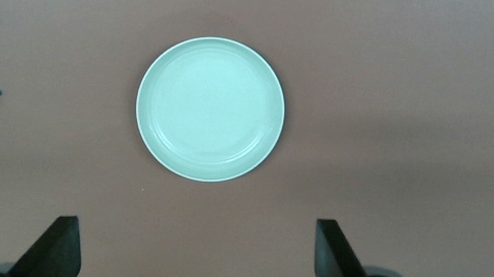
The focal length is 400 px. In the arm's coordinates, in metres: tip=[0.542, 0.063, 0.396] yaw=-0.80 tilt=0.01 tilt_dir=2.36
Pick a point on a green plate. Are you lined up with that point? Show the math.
Green plate: at (210, 108)
Going straight down, the gripper lands at: (221, 91)
Offset right in the image ≈ -0.016 m
Offset up in the image ≈ -0.024 m
Image right, in the arm's axes = (cos(yaw), sin(yaw)) = (cos(-0.80), sin(-0.80)) = (0.697, -0.717)
Image up, in the arm's axes = (-sin(yaw), cos(yaw)) = (0.717, 0.697)
Move = offset right × image right + offset up × image up = -0.016 × (0.697, -0.717) + (-0.024) × (0.717, 0.697) = (-0.028, -0.005) m
Target = tip + move = (0.542, 0.063) + (-0.028, -0.005) = (0.514, 0.058) m
Distance to move = √((-0.028)² + (-0.005)²) = 0.028 m
Lined up (within 0.02 m)? 0.028 ≥ 0.02, so no
